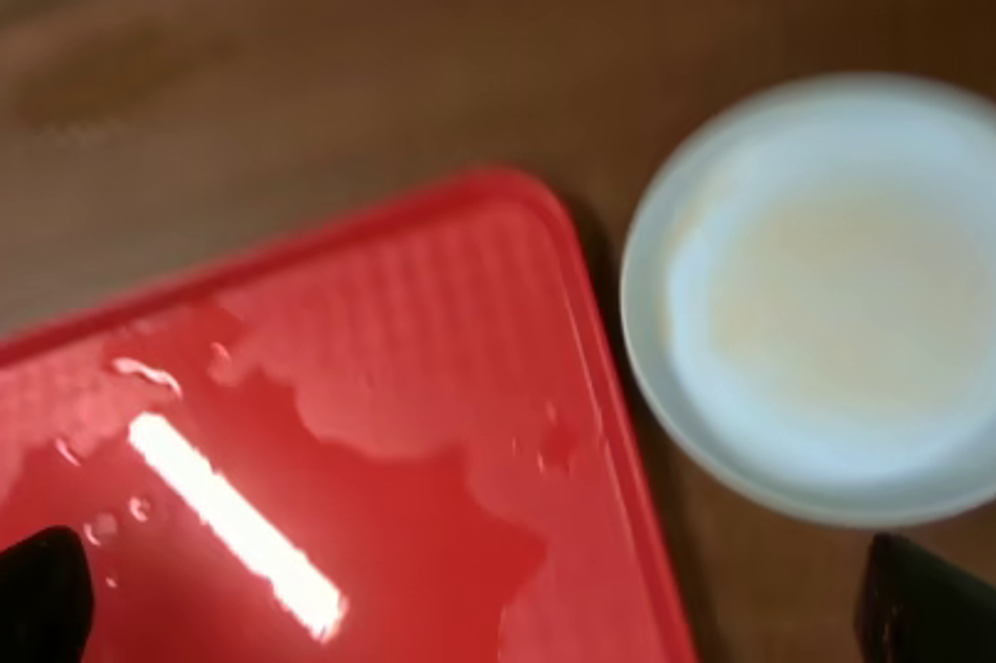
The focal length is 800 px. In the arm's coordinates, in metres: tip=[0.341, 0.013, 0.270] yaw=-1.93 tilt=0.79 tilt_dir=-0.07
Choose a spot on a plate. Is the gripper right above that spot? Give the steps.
Plate: at (871, 267)
Spot straight below the gripper: (651, 552)
Error right in the image ≈ 0.104 m
Error up in the image ≈ 0.121 m
Image right, in the arm's axes = (cos(yaw), sin(yaw)) = (cos(-1.93), sin(-1.93)) = (-0.352, -0.936)
Image up, in the arm's axes = (-sin(yaw), cos(yaw)) = (0.936, -0.352)
Move = error right * image right + error up * image up = 0.104 * (-0.352, -0.936) + 0.121 * (0.936, -0.352) = (0.077, -0.140) m
New position = tip + move = (0.341, 0.013) + (0.077, -0.140) = (0.418, -0.127) m
Distance to move = sqrt(0.077^2 + (-0.140)^2) = 0.160 m
Lined up (within 0.02 m)? 0.160 >= 0.02, so no
